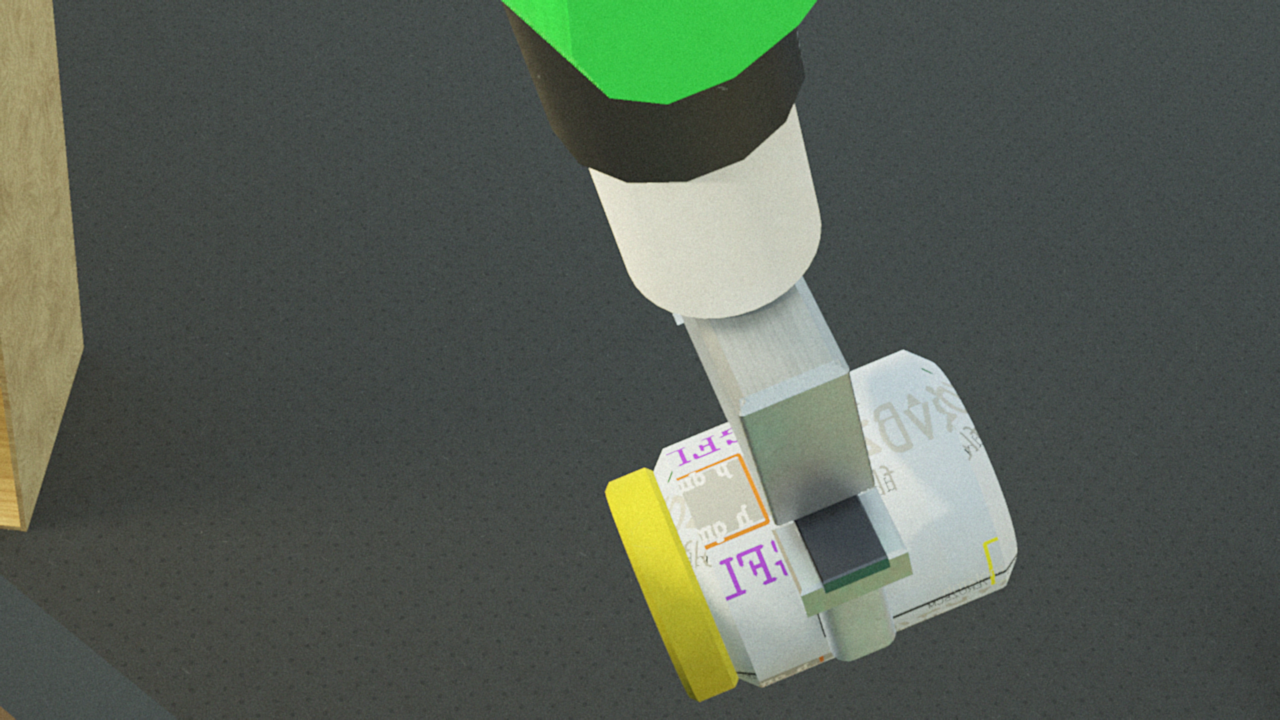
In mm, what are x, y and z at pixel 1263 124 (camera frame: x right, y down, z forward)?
(826, -312, 2508)

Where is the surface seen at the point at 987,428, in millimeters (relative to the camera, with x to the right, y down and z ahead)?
(374, 74, 2036)

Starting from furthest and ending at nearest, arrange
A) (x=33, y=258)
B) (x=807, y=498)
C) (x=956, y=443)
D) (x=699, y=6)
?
(x=33, y=258)
(x=956, y=443)
(x=807, y=498)
(x=699, y=6)

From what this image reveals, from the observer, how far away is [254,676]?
168.5cm

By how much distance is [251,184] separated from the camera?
2.14 metres

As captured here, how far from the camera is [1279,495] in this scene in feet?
6.66

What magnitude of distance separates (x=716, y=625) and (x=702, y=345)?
0.11 metres

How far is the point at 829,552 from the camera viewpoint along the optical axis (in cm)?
44.8

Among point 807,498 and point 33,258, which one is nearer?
point 807,498

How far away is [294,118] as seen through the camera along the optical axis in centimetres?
223.0

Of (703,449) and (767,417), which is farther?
(703,449)

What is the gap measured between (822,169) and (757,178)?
6.362ft

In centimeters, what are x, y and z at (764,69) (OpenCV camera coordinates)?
(2.4, -5.6, 36.2)

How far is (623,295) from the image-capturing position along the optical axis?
2.10m

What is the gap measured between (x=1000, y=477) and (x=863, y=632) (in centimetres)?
152.2

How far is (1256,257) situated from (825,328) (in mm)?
2024

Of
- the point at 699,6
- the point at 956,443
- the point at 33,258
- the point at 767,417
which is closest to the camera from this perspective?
the point at 699,6

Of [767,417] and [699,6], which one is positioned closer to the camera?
[699,6]

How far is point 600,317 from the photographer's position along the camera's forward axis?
2.07 m

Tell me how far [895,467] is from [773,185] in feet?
0.46

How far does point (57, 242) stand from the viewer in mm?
1754

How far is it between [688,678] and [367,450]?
1397 mm

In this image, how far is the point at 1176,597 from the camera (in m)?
1.91
